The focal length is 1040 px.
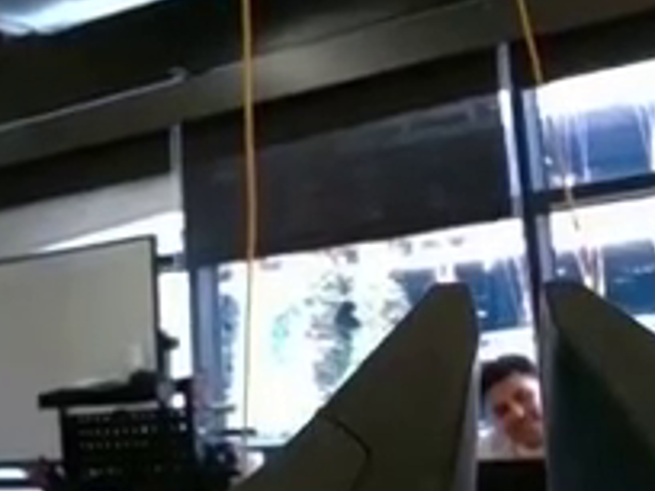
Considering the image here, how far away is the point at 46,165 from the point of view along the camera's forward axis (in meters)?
4.197

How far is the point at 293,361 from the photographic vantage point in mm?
3707

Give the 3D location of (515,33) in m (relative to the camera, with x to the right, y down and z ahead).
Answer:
(0.610, -0.688, 3.295)

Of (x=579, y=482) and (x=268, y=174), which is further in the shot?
(x=268, y=174)

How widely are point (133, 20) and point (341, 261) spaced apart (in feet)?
4.204

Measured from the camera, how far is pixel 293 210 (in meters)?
3.741

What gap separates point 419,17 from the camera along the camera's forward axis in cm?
345.8

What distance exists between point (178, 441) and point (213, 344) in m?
1.327

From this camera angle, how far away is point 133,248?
12.204 ft

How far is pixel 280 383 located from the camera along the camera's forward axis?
146.75 inches

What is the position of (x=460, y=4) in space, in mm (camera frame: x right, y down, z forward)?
(443, -801, 3376)

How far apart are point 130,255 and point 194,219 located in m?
0.300

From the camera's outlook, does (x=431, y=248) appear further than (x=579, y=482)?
Yes

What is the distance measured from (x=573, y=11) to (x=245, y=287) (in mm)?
1513

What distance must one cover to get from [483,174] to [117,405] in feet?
4.750

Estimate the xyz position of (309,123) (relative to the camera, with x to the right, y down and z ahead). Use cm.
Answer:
(-5.9, -44.2, 372.9)

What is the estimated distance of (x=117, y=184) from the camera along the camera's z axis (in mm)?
4042

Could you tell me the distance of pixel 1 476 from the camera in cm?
389.9

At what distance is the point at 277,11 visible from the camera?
12.267ft

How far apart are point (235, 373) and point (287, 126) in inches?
35.51
